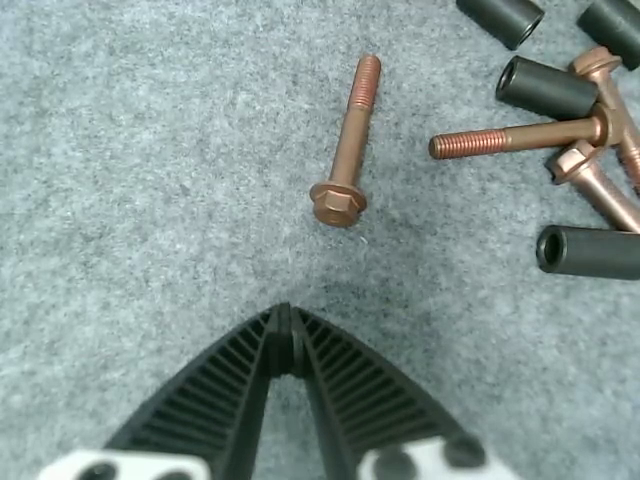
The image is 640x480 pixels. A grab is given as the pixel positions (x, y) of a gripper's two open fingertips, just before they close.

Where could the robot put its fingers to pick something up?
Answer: [[325, 253], [344, 171]]

